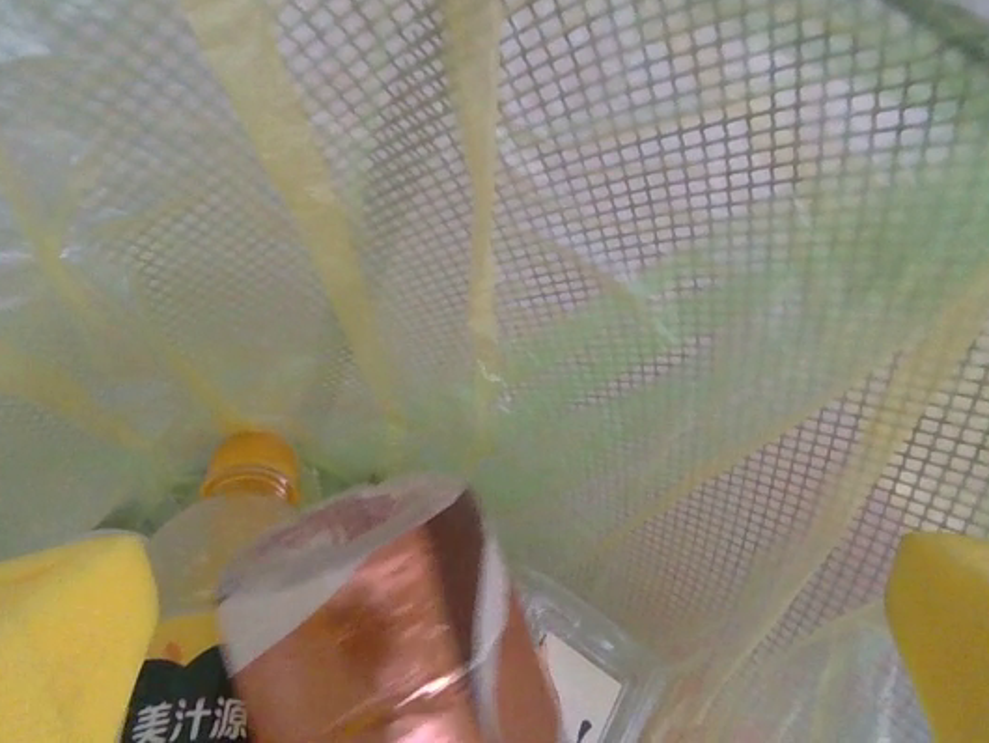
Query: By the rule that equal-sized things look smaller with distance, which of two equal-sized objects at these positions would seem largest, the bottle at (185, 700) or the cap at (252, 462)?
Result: The bottle.
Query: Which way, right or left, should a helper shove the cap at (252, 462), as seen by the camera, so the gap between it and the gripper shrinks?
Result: Right.
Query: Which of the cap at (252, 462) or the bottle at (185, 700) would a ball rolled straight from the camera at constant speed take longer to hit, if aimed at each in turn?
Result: The cap.
